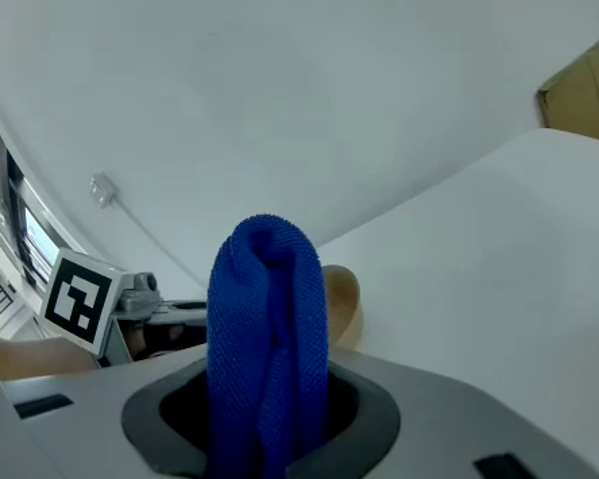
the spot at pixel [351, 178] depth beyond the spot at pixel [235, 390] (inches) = 15
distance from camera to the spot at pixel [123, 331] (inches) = 4
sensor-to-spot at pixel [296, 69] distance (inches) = 13
